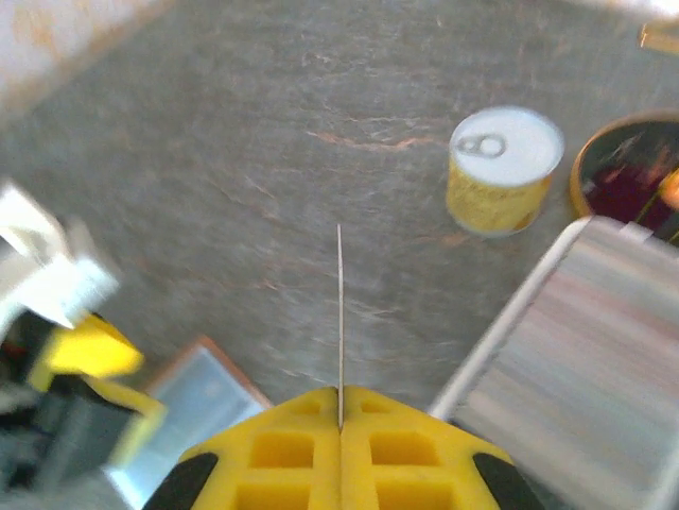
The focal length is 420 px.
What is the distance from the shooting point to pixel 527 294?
0.809 feet

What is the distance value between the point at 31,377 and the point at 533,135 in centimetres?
34.1

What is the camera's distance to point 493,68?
1.387 ft

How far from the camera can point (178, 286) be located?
0.347 m

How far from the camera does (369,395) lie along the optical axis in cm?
8.5

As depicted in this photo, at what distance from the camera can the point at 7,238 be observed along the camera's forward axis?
7.99 inches

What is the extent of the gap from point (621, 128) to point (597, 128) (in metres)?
0.030

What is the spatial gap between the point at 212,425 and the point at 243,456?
237mm

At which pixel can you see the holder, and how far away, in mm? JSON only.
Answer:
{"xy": [196, 388], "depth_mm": 288}

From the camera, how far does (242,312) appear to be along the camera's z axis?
1.069ft

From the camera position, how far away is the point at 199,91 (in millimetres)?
480

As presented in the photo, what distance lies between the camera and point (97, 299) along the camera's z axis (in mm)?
215

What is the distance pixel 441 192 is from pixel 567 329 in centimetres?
16.3

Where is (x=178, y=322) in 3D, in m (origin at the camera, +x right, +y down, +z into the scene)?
(-0.132, 0.057, 0.330)

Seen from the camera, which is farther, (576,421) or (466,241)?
(466,241)

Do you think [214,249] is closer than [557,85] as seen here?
Yes

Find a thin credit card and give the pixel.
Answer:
(340, 319)

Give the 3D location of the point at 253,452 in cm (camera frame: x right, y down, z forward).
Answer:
(-1.5, 3.3, 6.7)

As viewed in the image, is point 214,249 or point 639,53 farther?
point 639,53
